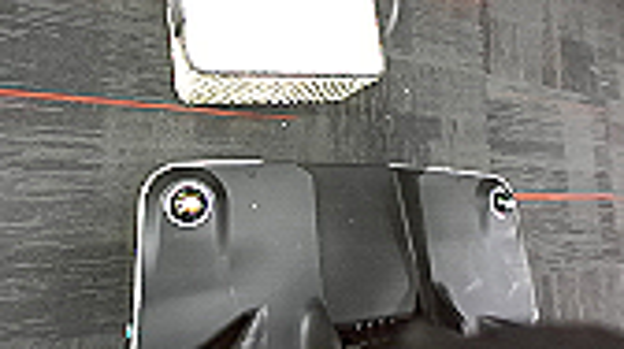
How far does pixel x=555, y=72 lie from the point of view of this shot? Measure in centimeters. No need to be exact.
Approx. 117 centimeters
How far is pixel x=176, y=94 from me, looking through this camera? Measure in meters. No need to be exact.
Approx. 0.68 meters
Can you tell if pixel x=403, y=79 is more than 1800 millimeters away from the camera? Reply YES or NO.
NO
